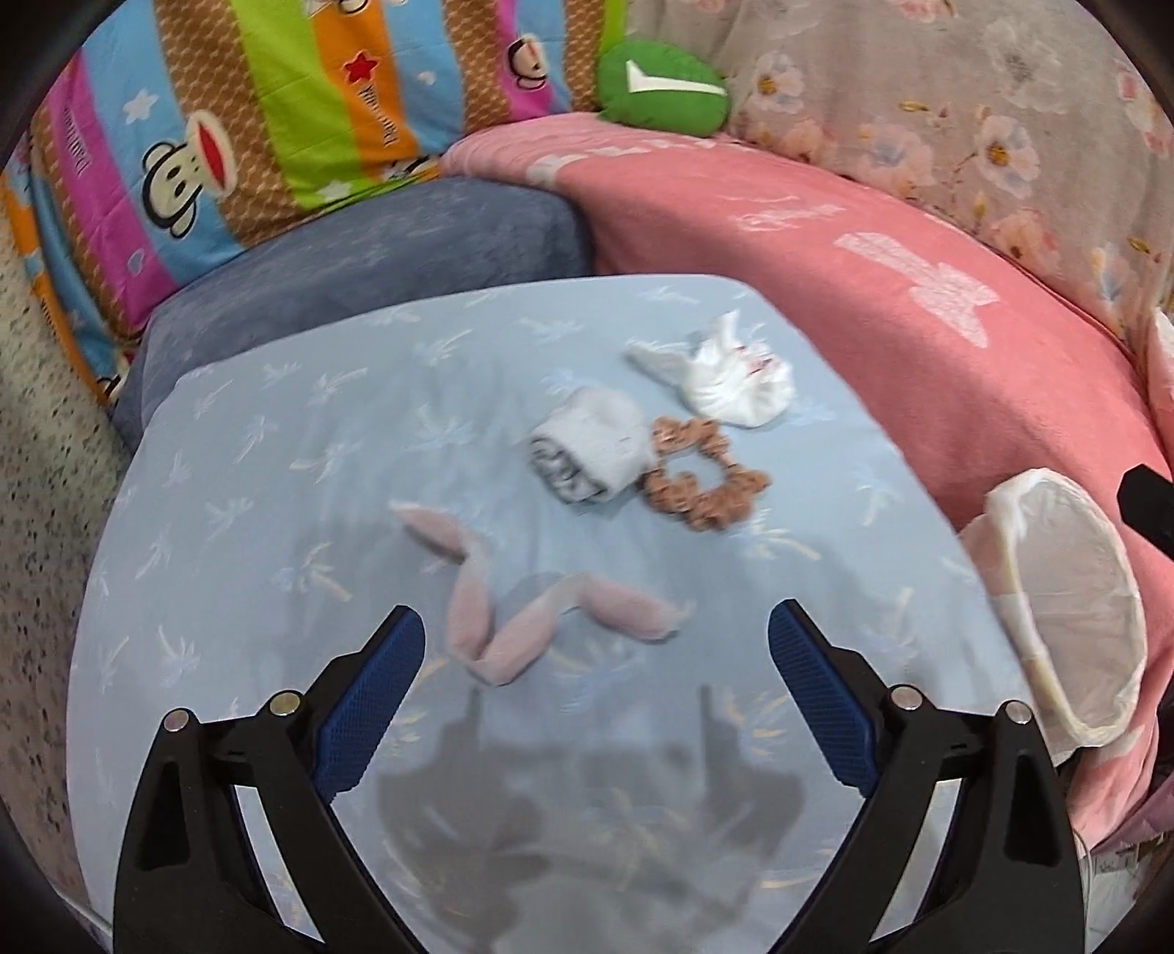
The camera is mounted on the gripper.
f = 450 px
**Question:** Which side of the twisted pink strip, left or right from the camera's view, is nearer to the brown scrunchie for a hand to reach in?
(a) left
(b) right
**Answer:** b

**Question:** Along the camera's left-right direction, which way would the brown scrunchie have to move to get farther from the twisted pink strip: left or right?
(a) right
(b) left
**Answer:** a

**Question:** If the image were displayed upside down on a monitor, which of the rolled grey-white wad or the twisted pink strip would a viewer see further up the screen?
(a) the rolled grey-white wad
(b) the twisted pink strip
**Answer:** b

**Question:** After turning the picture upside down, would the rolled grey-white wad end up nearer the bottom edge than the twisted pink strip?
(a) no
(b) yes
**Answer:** b

